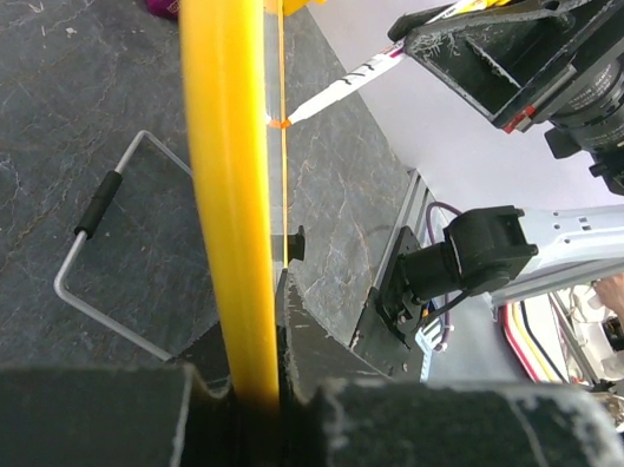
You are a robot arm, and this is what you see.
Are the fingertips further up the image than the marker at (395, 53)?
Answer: Nope.
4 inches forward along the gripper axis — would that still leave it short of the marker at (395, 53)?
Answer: yep
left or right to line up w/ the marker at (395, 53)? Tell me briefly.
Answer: To reach the marker at (395, 53), the hand has to go right.
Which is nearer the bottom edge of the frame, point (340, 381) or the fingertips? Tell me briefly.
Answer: Point (340, 381) is closer to the bottom edge than the fingertips.
